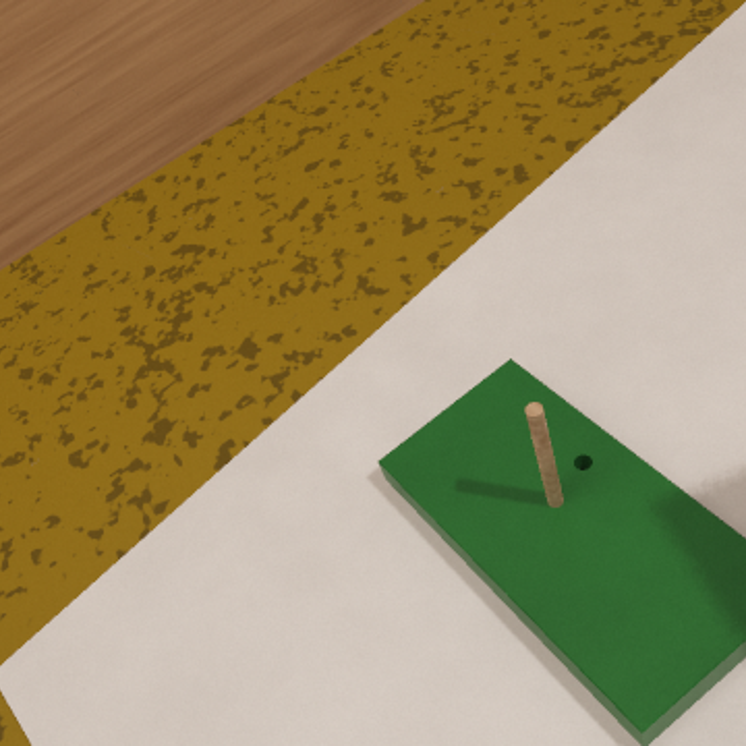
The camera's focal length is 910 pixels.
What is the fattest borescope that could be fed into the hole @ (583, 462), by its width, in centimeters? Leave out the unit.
0.6

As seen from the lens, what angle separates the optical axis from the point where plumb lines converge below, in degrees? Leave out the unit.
42

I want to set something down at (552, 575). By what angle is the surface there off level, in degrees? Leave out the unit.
0

